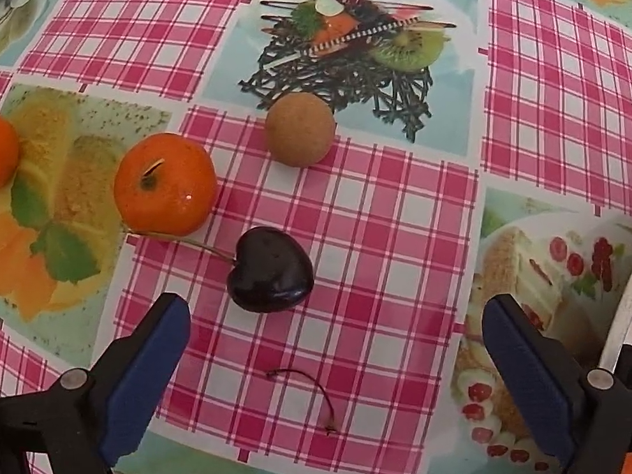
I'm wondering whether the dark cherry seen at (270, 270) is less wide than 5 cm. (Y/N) Y
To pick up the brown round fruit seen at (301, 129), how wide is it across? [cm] 2.5 cm
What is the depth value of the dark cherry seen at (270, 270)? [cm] 11.8 cm
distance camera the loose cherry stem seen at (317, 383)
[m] 0.125 m
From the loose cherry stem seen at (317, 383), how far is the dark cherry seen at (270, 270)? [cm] 4.5 cm
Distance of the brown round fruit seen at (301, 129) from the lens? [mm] 133 mm
